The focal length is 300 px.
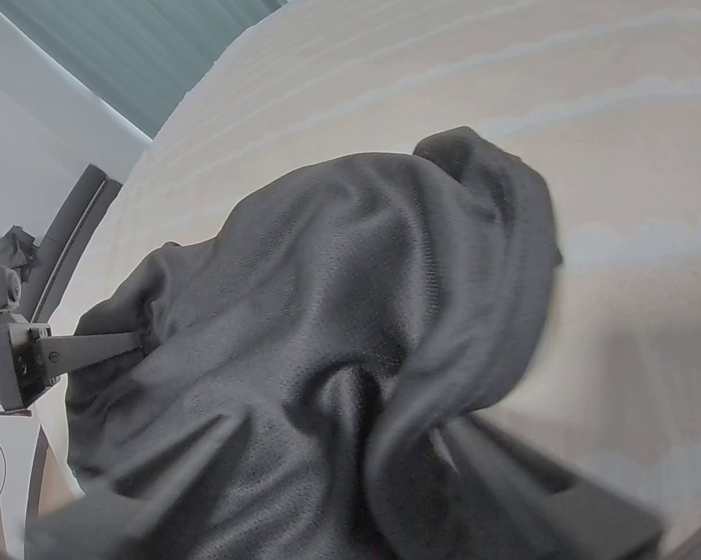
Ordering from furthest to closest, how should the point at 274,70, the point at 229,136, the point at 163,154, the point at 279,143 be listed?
the point at 163,154
the point at 274,70
the point at 229,136
the point at 279,143

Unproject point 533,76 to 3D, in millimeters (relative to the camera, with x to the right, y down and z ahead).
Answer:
(107, -113, 134)

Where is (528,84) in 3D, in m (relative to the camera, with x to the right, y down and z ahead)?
(0.102, -0.107, 0.134)

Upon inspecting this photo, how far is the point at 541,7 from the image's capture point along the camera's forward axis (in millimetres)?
152

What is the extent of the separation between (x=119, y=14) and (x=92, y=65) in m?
0.504

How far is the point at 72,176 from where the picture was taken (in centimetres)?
149.9

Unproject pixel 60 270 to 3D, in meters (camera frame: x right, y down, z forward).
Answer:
(-1.763, -0.022, 1.359)

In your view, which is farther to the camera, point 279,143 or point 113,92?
point 113,92

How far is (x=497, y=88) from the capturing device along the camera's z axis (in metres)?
0.144

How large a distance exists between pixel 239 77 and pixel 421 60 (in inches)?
18.27

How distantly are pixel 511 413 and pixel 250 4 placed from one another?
1.764 metres

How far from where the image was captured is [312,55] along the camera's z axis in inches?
12.91

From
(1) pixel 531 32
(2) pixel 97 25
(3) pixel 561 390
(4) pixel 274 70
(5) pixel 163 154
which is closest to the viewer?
(3) pixel 561 390

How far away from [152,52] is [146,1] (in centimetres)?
33.8

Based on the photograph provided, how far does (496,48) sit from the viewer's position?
0.522 feet

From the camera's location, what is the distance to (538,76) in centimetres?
13.2

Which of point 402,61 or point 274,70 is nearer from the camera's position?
point 402,61

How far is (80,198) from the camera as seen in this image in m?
1.481

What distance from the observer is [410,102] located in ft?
0.586

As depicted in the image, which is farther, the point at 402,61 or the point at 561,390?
the point at 402,61

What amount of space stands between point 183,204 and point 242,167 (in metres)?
0.100

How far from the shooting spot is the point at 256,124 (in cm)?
30.1

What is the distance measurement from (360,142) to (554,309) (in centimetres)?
15.2
